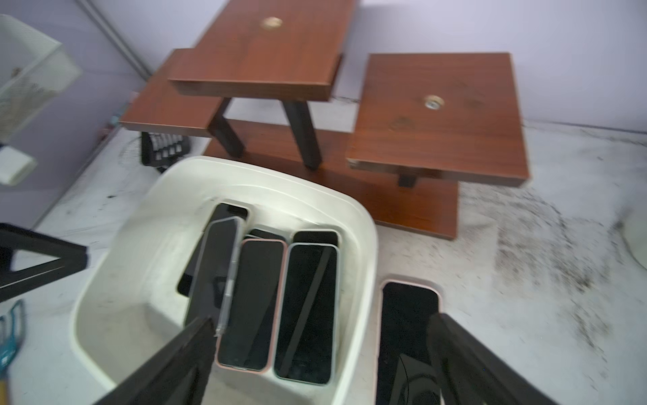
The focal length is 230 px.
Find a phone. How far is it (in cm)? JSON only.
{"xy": [304, 359], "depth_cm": 27.1}
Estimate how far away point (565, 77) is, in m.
0.33
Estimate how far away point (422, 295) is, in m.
0.30
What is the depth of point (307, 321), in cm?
28.9
